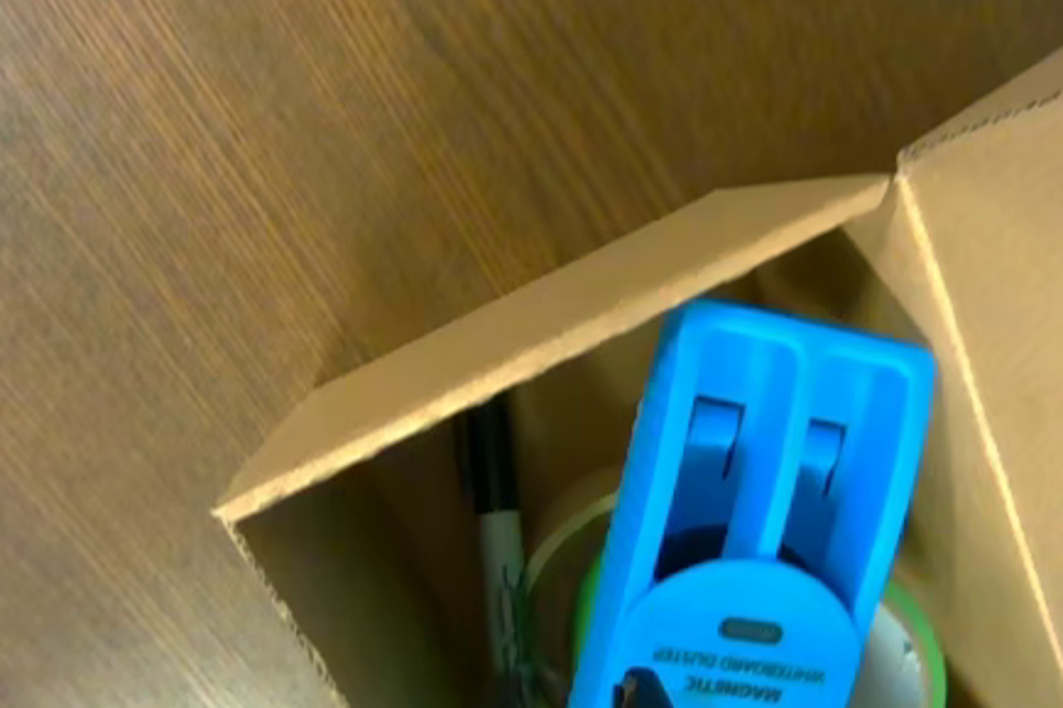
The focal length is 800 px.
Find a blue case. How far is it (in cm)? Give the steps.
Pixel: (785, 410)
Edge pixels: (607, 544), (872, 613)
Apparent span = √((872 - 607)² + (613 - 544)²) = 274 px
Real span ≈ 5.5 cm
Distance from the camera = focal length × real span / apparent span = 800 × 5.5 / 274 = 16.1 cm
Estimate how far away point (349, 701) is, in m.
0.149
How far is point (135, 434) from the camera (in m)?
0.230
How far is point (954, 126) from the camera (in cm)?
14.6
